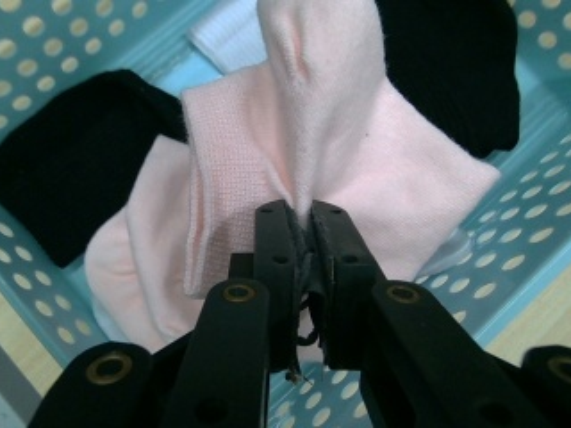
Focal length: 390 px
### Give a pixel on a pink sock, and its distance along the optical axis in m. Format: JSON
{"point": [332, 168], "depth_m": 0.125}

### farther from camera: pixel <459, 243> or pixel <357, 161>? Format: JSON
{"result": "pixel <459, 243>"}

